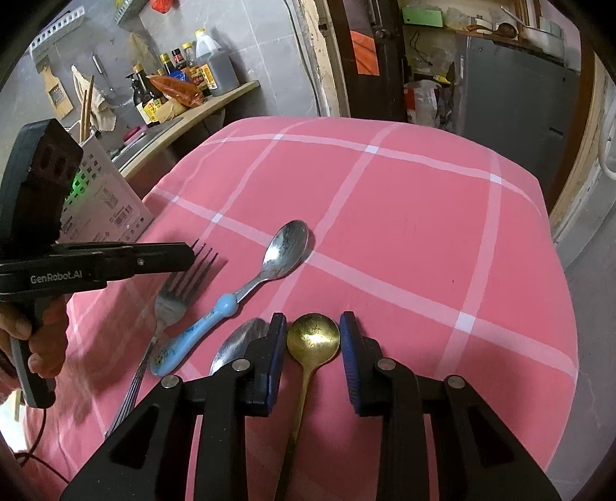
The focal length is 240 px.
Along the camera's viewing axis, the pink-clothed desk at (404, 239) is 13.1 cm out.
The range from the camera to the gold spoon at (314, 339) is 11.3 cm.
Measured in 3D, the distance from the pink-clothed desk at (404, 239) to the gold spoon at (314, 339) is 7.6 cm.
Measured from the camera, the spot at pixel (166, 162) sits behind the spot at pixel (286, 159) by 36.2 cm.
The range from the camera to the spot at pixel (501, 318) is 9.0 cm.
